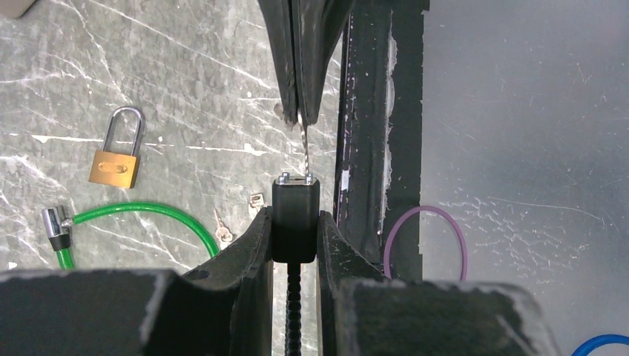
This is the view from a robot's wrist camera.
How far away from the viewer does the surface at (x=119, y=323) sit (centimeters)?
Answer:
3.2cm.
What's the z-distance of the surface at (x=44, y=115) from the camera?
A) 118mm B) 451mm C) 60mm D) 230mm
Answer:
B
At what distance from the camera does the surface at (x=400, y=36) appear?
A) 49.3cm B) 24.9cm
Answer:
A
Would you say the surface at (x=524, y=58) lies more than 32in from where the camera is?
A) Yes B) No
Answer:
B
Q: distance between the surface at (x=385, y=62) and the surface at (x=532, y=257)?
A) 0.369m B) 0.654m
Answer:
A
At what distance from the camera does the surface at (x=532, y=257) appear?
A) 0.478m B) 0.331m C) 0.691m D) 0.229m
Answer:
A
